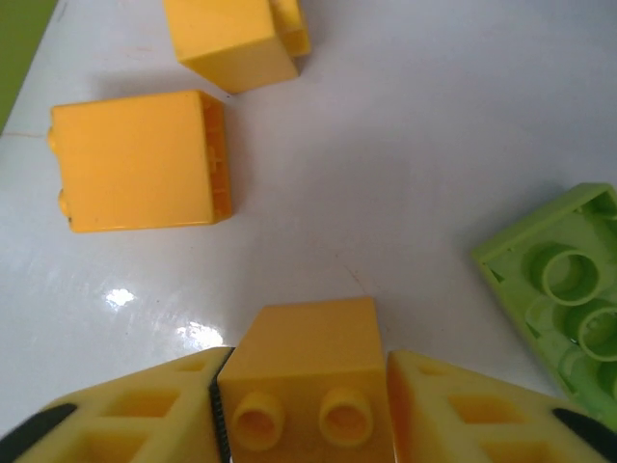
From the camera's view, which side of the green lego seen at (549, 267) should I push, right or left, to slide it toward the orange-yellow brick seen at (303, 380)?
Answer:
right
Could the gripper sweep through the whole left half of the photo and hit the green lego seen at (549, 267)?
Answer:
no
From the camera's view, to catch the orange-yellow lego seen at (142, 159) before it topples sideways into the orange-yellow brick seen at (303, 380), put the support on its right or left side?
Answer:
right
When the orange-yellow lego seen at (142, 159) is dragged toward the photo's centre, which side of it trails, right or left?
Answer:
left
